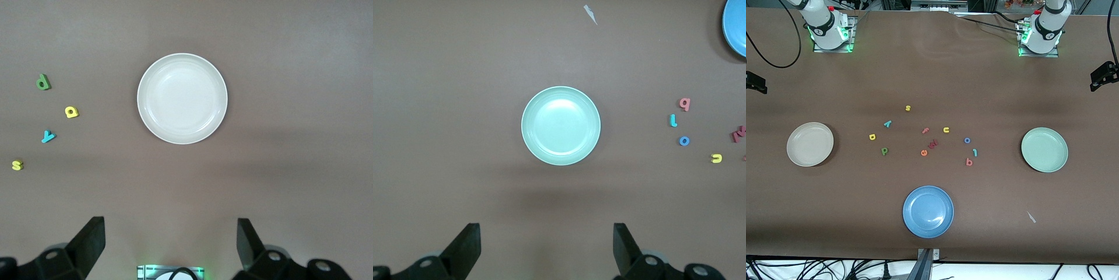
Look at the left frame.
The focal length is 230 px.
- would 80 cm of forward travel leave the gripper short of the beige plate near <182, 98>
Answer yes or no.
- no
